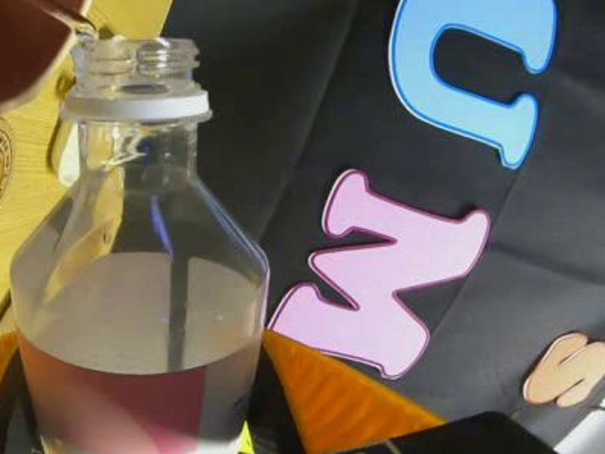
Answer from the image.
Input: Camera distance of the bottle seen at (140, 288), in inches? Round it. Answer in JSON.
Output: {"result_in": 4}
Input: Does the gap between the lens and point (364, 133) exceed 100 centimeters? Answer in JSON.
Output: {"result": false}
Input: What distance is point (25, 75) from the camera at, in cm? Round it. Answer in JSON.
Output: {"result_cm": 10}
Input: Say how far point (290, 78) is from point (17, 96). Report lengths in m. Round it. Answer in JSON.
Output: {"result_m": 0.65}
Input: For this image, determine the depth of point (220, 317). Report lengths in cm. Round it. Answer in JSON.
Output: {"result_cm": 10}
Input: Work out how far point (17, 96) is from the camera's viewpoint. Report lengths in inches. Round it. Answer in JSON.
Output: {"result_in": 4}
